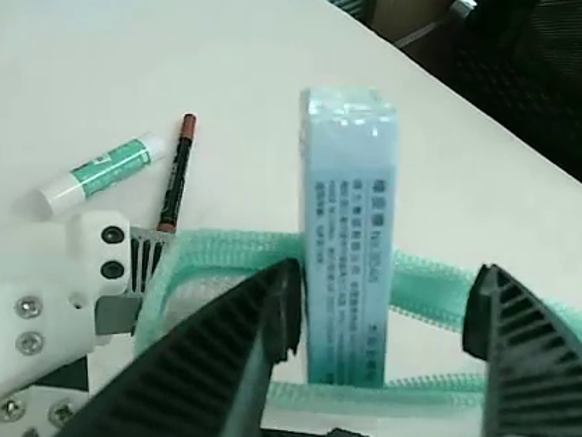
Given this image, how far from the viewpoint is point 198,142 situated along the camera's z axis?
40.7 cm

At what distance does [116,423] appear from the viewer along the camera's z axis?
0.088 metres

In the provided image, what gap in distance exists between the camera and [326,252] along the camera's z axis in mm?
137

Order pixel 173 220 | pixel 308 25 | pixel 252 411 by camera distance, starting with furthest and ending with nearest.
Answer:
1. pixel 308 25
2. pixel 173 220
3. pixel 252 411

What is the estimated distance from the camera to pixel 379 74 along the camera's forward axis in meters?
0.481

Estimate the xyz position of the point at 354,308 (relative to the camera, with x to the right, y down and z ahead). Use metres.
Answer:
(0.015, 0.021, 0.145)

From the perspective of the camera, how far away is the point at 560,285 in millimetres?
396

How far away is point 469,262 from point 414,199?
2.19 inches

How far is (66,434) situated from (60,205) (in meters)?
0.286

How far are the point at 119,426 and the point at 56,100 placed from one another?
1.166 feet

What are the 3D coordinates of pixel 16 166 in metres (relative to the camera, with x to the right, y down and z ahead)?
(-0.155, -0.030, 0.371)

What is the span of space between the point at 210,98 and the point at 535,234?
241 millimetres

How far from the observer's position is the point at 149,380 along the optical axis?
9.7 cm

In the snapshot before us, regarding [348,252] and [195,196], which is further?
[195,196]

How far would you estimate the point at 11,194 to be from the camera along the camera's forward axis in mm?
360

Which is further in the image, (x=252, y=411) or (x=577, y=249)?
(x=577, y=249)

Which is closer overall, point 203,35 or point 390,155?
point 390,155

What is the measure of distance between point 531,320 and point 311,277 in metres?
0.049

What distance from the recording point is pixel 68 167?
377mm

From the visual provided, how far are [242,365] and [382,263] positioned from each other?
0.162ft

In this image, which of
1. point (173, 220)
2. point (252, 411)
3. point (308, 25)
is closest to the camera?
point (252, 411)

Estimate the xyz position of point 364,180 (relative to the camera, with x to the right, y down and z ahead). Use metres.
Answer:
(0.015, -0.008, 0.132)

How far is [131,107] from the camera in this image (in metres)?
0.413
